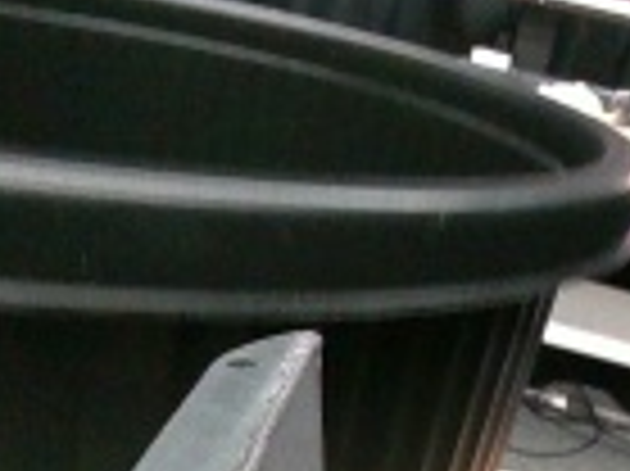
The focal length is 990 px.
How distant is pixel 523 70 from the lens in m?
1.927

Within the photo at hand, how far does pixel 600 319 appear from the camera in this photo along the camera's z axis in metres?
1.892

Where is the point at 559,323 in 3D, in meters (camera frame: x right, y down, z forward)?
(0.489, 0.175, 1.912)

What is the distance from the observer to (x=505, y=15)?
205.7cm

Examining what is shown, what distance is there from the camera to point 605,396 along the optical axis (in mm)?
2194

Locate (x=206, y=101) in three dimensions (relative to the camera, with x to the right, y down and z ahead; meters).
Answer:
(-0.034, -0.043, 0.342)

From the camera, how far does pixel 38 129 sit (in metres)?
0.339

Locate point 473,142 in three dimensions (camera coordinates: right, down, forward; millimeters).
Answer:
(47, -27, 289)

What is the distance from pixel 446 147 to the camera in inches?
11.69

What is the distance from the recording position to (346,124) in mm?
325

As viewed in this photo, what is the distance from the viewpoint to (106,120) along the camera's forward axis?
1.127 feet

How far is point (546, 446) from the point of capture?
200.0 cm
